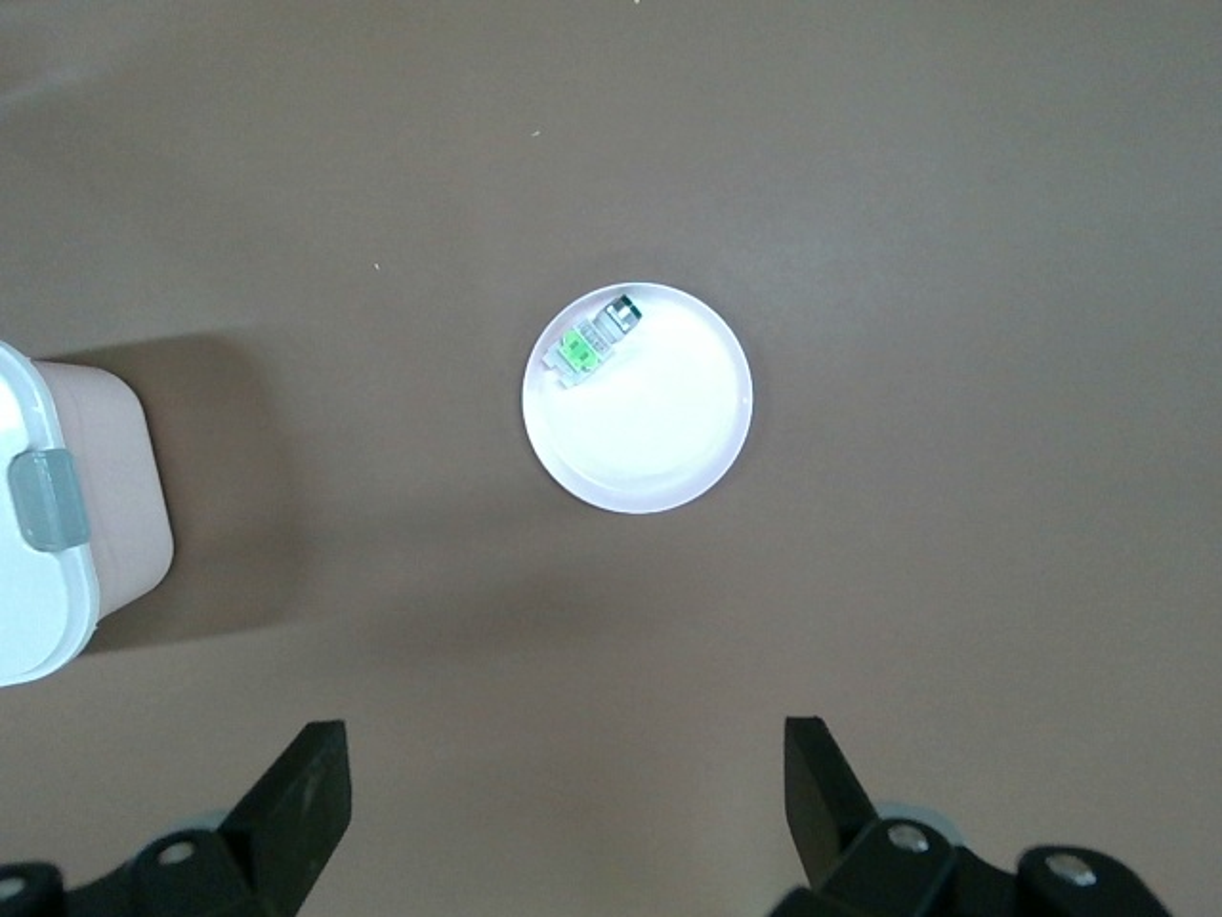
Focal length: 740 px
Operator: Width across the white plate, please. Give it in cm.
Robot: Around 18 centimeters.
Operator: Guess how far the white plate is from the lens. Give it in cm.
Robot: Around 61 centimeters.
